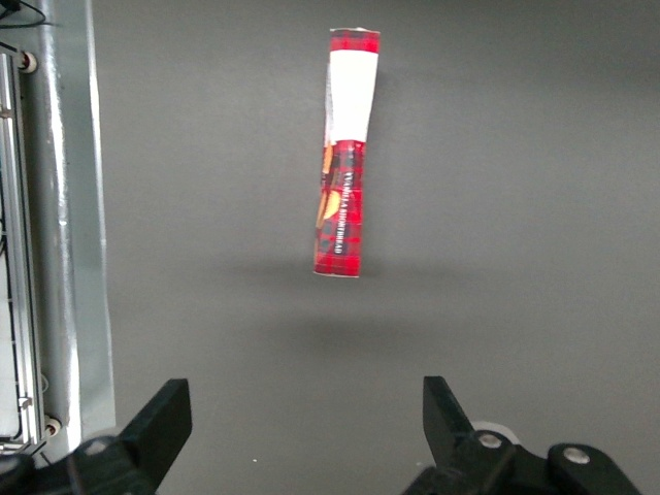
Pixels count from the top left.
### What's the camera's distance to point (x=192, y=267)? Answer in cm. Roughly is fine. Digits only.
47

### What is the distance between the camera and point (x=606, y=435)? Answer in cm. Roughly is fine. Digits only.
50

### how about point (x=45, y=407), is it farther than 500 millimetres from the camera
Yes.

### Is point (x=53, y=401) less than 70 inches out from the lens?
Yes.

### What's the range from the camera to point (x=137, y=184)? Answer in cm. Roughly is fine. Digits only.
45

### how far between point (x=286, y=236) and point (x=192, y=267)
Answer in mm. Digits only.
117

